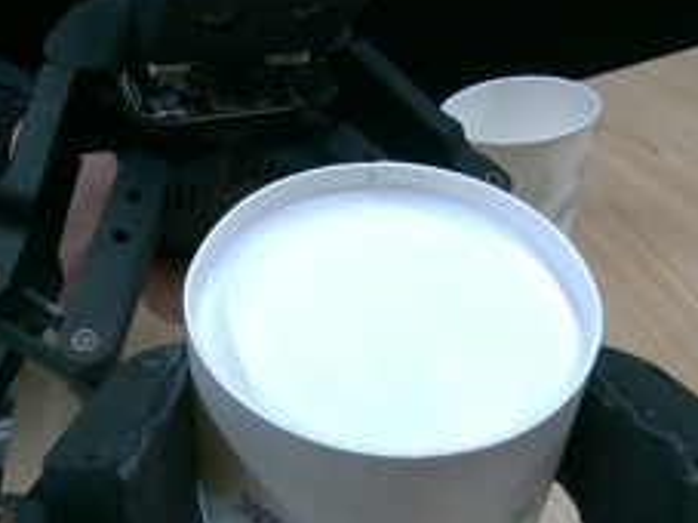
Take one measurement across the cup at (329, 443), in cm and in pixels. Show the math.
Real size ≈ 4.5 cm
Edges: (201, 443), (564, 443)
Size in the image = 564 - 201 = 363 px
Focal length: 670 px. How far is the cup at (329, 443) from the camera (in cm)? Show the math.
Distance from the camera = focal length * real size / size in the image = 670 * 4.5 / 363 = 8.3 cm
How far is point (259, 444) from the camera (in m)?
0.08
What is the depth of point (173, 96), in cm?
14.9
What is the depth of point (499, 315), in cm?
8.7
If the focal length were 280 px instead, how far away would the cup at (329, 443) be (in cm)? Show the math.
Distance from the camera = focal length * real size / size in the image = 280 * 4.5 / 363 = 3.5 cm
